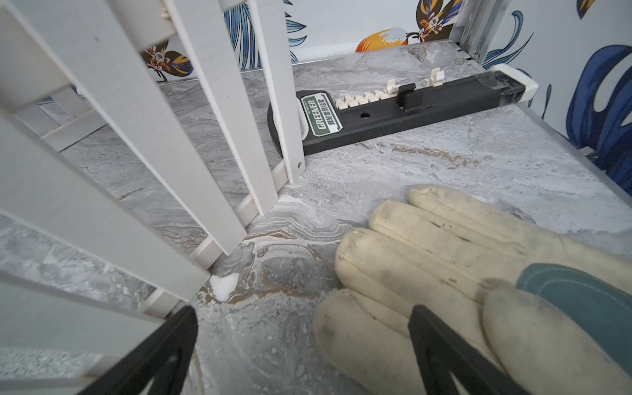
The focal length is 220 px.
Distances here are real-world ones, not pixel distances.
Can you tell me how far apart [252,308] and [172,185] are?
0.290 ft

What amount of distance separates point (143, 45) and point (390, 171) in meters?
0.18

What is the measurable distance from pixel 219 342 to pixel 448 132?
0.26 m

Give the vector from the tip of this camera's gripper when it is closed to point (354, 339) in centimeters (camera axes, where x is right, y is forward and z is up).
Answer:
(2.5, 2.1, -2.1)

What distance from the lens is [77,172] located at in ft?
0.26

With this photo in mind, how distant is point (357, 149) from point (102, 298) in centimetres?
23.7

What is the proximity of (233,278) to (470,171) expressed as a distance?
8.48 inches

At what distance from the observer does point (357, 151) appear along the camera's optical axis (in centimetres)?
22.0

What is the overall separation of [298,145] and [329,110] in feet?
0.26

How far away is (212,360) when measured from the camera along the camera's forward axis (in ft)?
0.43

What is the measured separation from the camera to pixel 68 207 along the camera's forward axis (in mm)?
81

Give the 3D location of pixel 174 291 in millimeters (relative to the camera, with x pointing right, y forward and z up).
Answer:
(-82, 138, -57)

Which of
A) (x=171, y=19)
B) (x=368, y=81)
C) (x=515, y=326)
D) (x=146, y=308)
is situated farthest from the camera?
(x=368, y=81)

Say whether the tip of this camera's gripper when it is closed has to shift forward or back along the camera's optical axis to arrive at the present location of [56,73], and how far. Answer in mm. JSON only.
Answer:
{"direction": "back", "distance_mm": 26}

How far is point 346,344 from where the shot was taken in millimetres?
115

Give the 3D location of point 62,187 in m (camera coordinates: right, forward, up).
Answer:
(-0.085, 0.077, 0.002)

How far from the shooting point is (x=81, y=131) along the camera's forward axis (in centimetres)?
30.2

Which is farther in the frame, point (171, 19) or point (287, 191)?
point (287, 191)

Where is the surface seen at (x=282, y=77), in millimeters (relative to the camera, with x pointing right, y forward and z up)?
(-15, 140, 68)

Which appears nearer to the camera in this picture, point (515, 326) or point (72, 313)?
point (72, 313)

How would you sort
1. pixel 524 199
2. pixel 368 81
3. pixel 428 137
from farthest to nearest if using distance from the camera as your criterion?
pixel 368 81
pixel 428 137
pixel 524 199

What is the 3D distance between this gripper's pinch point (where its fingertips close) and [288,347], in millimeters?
53

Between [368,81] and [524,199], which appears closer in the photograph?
[524,199]

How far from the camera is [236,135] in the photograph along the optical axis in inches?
5.12

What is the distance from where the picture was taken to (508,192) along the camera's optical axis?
0.589ft

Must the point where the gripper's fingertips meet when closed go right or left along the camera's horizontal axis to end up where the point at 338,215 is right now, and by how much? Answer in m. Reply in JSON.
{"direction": "right", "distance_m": 0.026}

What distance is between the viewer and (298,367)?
12.8cm
